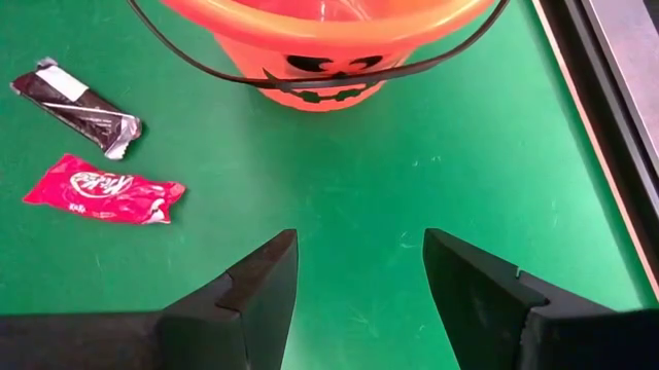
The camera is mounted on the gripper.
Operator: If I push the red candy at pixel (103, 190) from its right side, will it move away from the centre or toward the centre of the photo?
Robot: away from the centre
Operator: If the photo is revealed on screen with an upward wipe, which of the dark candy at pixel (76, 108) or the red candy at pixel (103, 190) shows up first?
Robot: the red candy
